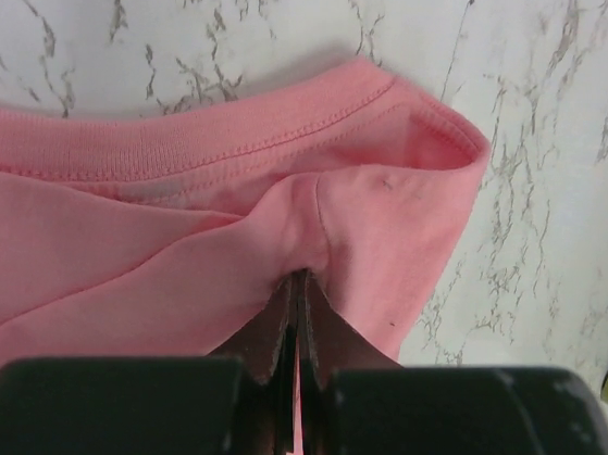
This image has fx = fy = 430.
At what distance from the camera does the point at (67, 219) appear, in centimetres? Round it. It's roughly 10 centimetres from the lens.
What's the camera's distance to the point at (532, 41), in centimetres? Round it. 18 centimetres from the camera.
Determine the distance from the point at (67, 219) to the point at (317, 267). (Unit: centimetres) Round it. I get 7 centimetres.
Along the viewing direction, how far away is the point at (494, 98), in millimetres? I'd say 181 millimetres.
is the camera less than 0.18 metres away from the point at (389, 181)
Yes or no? Yes.
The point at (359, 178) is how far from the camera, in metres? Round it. 0.13 metres, roughly.
